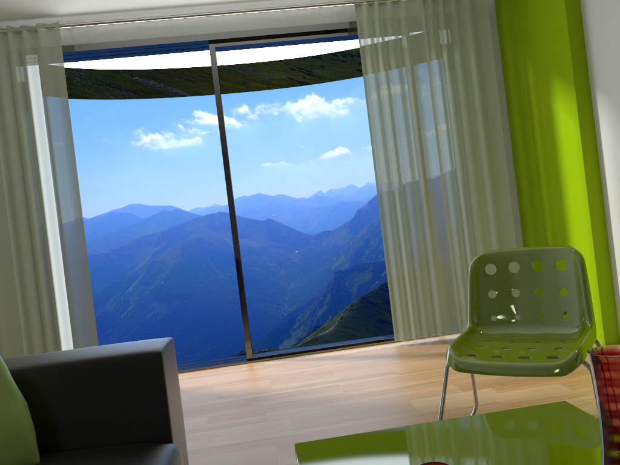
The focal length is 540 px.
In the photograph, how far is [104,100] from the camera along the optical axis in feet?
31.4

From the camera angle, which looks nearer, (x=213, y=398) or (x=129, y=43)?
(x=213, y=398)

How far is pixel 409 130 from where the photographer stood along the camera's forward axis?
4044 mm

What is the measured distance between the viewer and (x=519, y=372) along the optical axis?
1.79 meters

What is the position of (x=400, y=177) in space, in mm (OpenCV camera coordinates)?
(680, -416, 4031)

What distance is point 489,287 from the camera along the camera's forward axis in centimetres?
226

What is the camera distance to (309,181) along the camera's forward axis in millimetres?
10265

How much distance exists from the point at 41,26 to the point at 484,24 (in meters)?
3.22

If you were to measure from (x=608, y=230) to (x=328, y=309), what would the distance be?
7255mm

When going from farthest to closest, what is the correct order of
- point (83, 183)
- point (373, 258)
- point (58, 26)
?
point (373, 258), point (83, 183), point (58, 26)

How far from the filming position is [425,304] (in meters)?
4.01

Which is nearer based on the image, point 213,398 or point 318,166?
point 213,398

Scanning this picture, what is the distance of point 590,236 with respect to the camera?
3.36 meters

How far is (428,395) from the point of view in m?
2.82

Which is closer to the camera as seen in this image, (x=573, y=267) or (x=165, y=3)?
(x=573, y=267)

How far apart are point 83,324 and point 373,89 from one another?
2.69m

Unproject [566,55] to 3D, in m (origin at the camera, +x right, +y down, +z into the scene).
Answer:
(1.62, -1.12, 3.39)

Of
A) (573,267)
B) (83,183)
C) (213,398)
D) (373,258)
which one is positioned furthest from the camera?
(373,258)

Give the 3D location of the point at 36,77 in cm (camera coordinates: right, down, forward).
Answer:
(-193, -109, 378)

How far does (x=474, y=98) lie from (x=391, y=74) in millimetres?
665

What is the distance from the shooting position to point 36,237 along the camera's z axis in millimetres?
3751

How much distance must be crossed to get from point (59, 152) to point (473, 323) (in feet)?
9.94

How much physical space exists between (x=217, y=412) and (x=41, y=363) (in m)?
1.44
